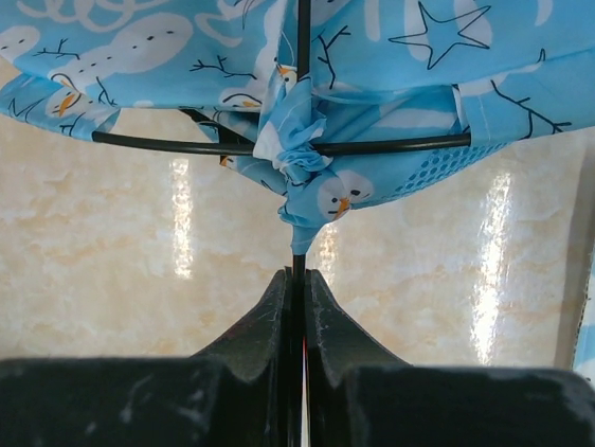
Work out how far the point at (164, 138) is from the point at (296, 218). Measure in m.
Close to 0.211 m.

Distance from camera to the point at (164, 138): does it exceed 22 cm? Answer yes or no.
Yes.

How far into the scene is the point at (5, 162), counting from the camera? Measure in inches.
Its depth is about 13.3 in.

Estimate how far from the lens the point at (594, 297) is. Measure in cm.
23.5 cm.

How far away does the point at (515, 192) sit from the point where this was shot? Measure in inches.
Roughly 10.0 in from the viewpoint.

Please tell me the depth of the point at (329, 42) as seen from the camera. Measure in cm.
Roughly 13.0 cm from the viewpoint.

